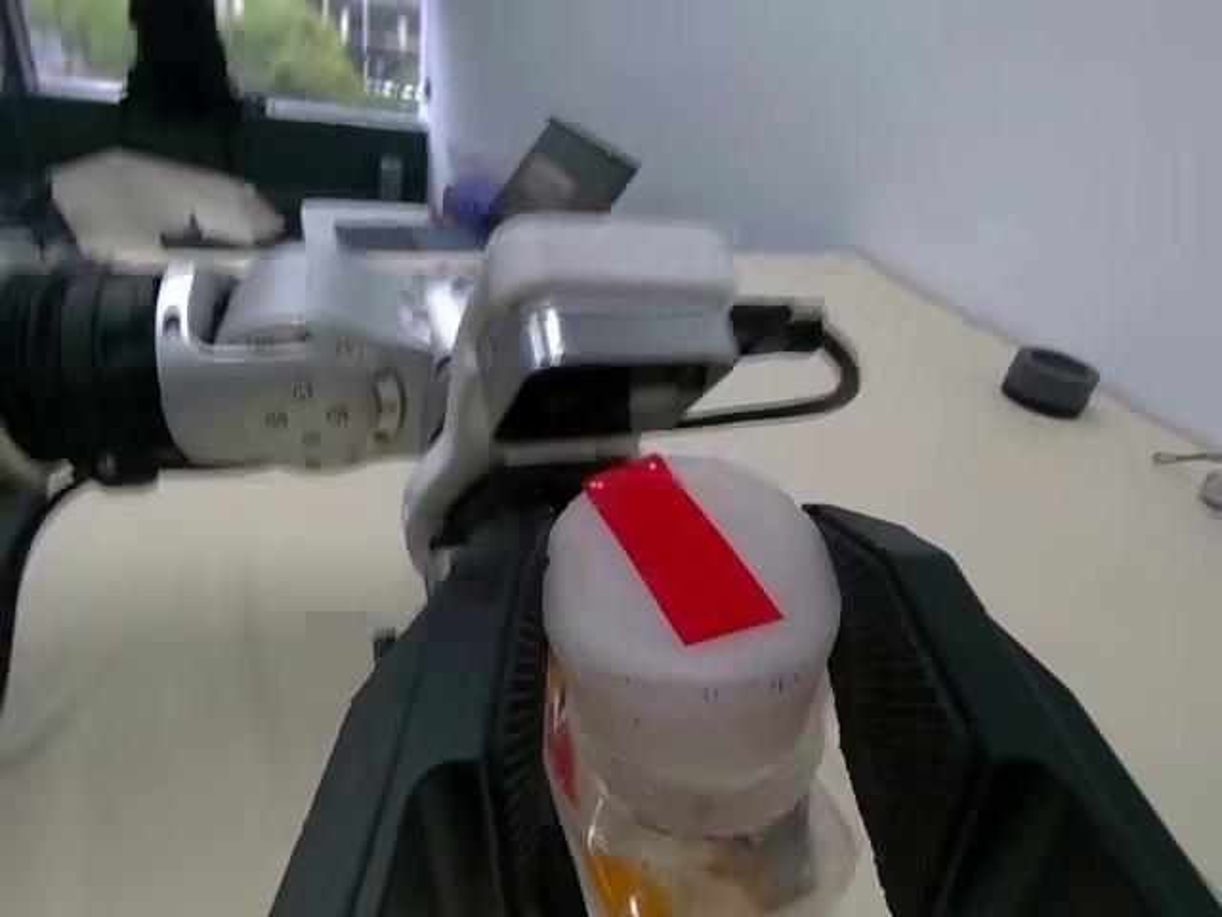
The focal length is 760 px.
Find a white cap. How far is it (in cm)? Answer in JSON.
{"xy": [697, 734], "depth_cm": 7.9}
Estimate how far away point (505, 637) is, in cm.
7.0
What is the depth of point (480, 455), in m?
0.162
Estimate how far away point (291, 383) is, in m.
0.202
